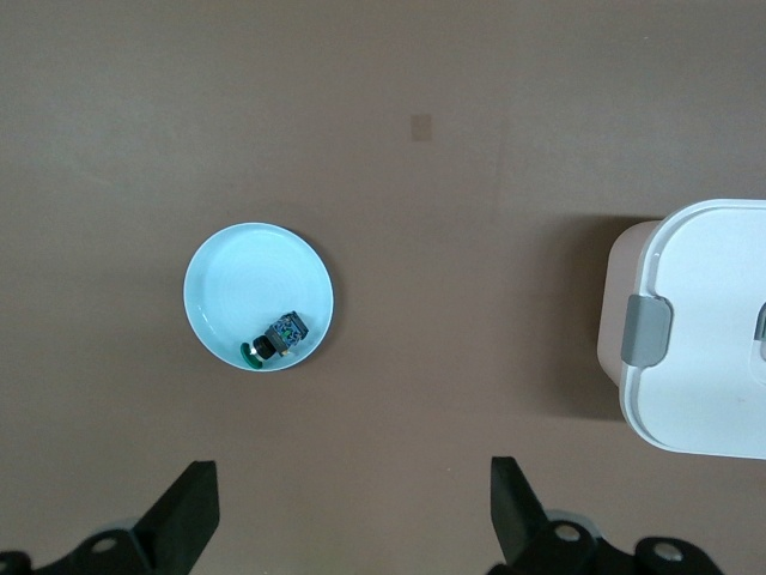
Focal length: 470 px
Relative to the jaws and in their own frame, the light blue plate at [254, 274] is 154 millimetres left, 48 millimetres up and 415 millimetres forward.
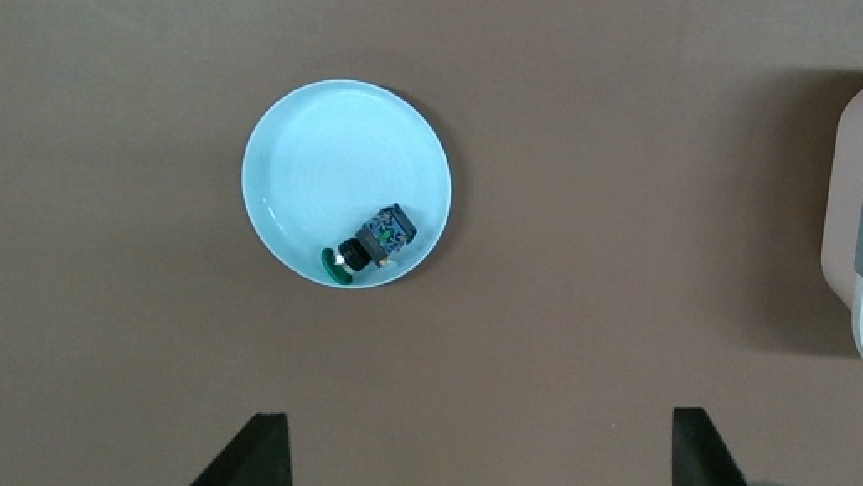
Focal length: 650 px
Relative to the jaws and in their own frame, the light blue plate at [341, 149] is 154 millimetres left, 51 millimetres up and 414 millimetres forward.
